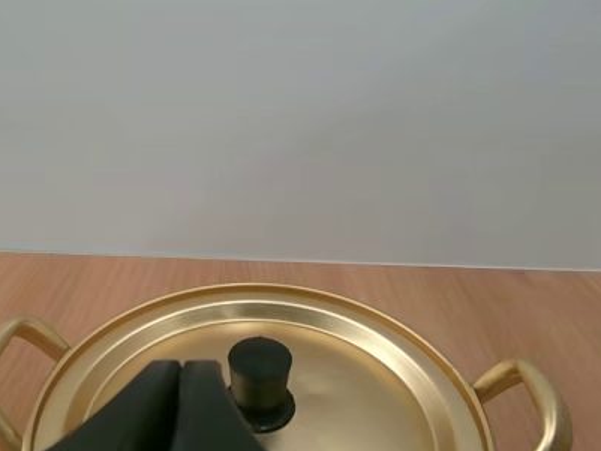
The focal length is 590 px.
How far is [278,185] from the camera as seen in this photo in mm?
418

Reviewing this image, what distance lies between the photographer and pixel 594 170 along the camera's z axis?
427 mm

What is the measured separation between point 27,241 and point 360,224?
0.25 meters

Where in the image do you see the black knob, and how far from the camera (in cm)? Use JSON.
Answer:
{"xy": [261, 382], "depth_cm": 19.6}

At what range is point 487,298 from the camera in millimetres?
419

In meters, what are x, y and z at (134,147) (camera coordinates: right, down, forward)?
(-0.116, -0.054, 0.397)

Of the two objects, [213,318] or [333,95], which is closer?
[213,318]

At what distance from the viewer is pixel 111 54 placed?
365 mm

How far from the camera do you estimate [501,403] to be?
0.33 m

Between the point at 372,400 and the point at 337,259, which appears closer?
the point at 372,400

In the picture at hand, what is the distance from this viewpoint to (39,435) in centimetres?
19.3

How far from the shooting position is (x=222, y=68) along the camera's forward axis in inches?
14.76

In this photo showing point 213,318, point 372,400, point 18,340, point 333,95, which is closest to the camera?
point 372,400

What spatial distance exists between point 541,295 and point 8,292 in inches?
14.74

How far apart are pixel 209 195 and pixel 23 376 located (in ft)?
0.57

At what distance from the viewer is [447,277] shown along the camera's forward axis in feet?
1.44

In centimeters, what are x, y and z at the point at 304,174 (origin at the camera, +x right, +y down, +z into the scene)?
(0.2, -3.6, 41.5)

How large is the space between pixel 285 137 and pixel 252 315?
162 mm
